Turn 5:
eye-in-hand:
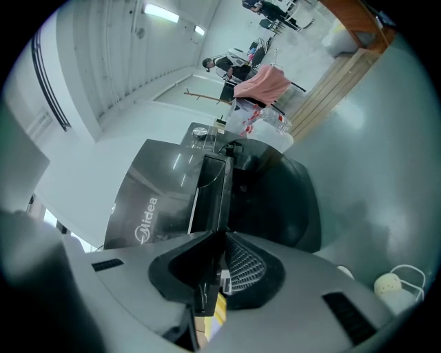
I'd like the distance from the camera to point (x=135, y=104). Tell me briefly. Roughly 1.44 m from the viewpoint.
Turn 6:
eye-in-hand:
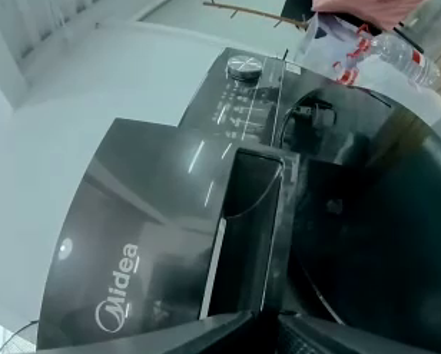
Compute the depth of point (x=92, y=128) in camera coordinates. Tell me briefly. I'd estimate 1.26 m.
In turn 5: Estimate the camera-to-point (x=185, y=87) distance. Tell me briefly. Its depth is about 2.51 m.
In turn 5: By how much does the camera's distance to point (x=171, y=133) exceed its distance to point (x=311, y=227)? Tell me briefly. Just about 0.96 m.
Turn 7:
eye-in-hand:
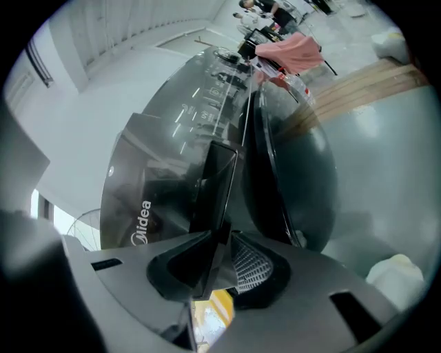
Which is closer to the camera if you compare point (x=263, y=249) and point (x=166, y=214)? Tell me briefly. Going with point (x=263, y=249).
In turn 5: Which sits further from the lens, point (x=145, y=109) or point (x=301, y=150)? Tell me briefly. Point (x=145, y=109).
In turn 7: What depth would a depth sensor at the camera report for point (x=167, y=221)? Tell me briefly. It's about 0.10 m away.
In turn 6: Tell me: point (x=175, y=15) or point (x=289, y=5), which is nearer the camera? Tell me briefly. Point (x=289, y=5) is the nearer one.
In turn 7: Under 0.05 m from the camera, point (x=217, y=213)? no
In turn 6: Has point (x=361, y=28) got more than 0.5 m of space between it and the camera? yes
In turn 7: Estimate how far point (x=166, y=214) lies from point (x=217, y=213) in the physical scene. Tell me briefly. Estimated: 0.06 m.
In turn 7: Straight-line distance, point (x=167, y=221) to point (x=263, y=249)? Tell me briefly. That's roughly 0.10 m.
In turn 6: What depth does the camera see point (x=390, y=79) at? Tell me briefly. Point (x=390, y=79) sits about 0.69 m away.
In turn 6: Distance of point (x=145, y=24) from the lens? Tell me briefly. Roughly 1.88 m from the viewpoint.
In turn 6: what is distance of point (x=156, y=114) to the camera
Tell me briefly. 1.36 m, roughly.
